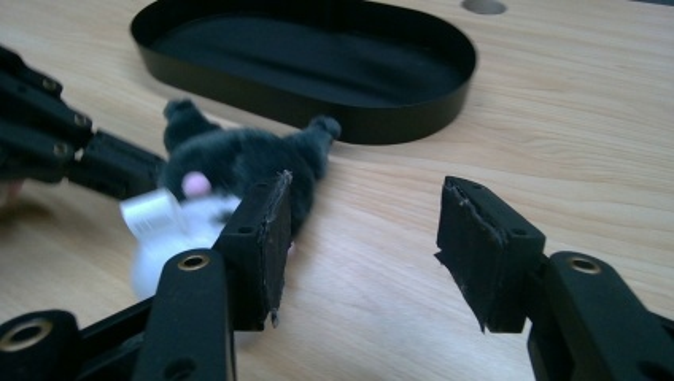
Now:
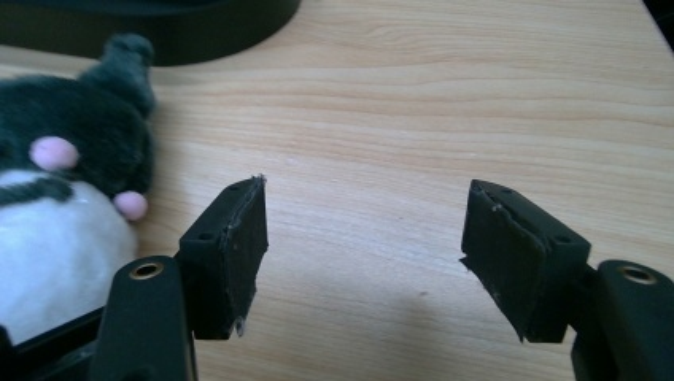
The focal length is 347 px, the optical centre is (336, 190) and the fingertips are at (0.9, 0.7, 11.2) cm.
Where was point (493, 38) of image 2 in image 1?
[658, 167]
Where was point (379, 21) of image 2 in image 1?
[537, 132]
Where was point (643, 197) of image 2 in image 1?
out of view
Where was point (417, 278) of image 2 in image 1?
out of view
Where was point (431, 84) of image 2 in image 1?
[592, 203]
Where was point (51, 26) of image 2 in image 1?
[279, 101]
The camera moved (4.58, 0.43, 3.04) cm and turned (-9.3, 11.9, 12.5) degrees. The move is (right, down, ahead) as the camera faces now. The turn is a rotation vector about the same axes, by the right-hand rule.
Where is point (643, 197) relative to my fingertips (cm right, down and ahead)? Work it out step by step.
Match in image 1: out of view, so can't triangulate
Depth ~ 14.8 cm
Right of the camera = (x - centre x) * depth / focal length = (643 - 336) * 14.8 / 347 = 13.1 cm
Down from the camera = (y - centre y) * depth / focal length = (197 - 190) * 14.8 / 347 = 0.3 cm
Offset = (right, down, depth) - fingertips = (13.1, 0.3, 14.8) - (0.9, 0.7, 11.2) = (12.2, -0.4, 3.6) cm
Would closing now pinch that exact spot? no
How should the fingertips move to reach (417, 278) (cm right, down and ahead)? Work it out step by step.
Match in image 1: out of view, so can't triangulate
Depth ~ 12.6 cm
Right of the camera = (x - centre x) * depth / focal length = (417 - 336) * 12.6 / 347 = 2.9 cm
Down from the camera = (y - centre y) * depth / focal length = (278 - 190) * 12.6 / 347 = 3.2 cm
Offset = (right, down, depth) - fingertips = (2.9, 3.2, 12.6) - (0.9, 0.7, 11.2) = (2.0, 2.5, 1.4) cm
Would closing now pinch that exact spot? no
